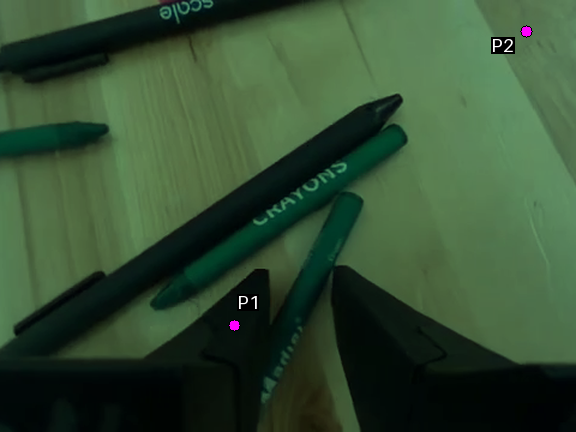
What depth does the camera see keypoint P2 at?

0.13 m.

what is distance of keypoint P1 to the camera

0.07 m.

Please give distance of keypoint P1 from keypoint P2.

0.13 m.

